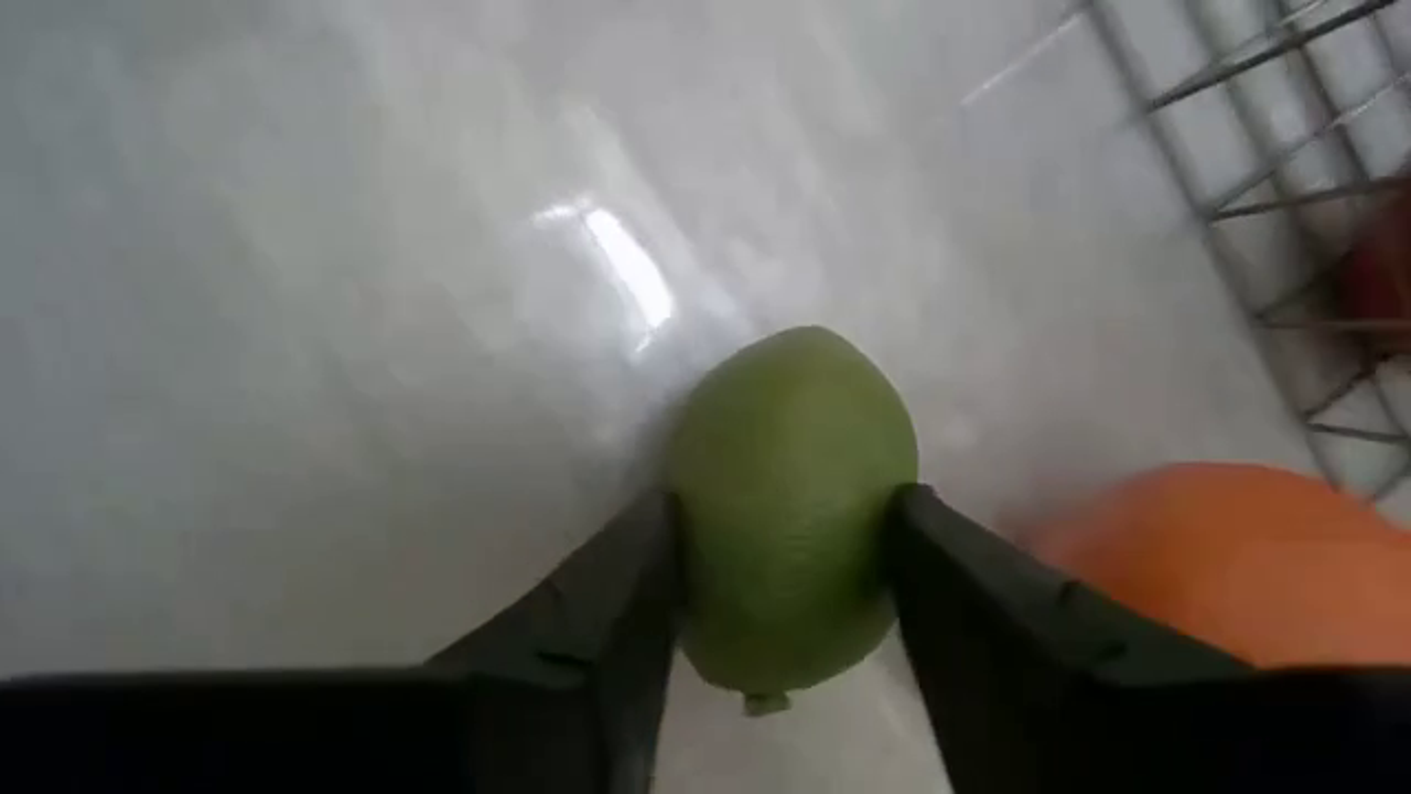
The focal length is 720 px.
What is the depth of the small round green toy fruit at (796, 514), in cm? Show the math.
Real size ≈ 5.7 cm
Edge pixels: (780, 334), (813, 685)
Size in the image = √((813 - 780)² + (685 - 334)²) = 353 px
Depth = focal length × real size / size in the image = 720 × 5.7 / 353 = 11.6 cm
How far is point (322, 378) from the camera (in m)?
0.13
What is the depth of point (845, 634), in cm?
10.5
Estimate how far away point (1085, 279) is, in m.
0.17
